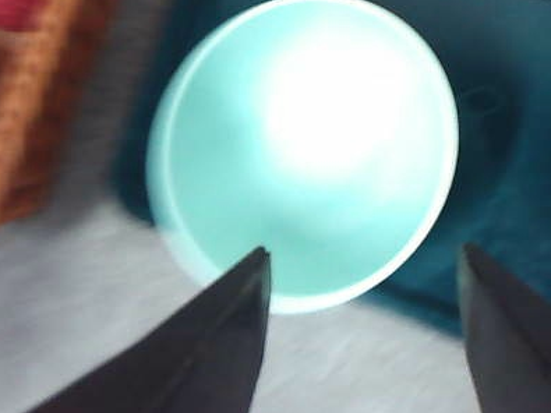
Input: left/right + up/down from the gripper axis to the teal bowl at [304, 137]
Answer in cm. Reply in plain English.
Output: To center the teal bowl at [304, 137] on the tool axis, the gripper moves 2.7 centimeters to the left and 4.6 centimeters down.
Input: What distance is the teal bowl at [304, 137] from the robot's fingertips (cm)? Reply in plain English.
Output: The gap between the jaw tips and the teal bowl at [304, 137] is about 17.9 centimeters.
